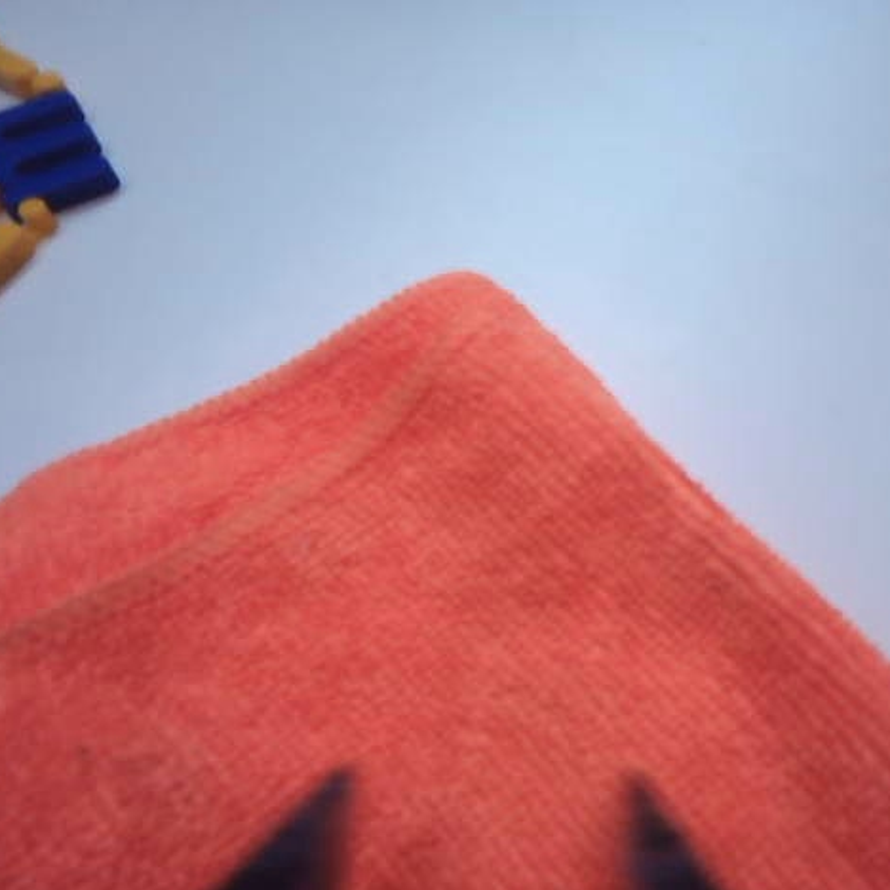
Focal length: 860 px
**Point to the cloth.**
(476, 628)

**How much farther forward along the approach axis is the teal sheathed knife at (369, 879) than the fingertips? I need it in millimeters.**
Not visible

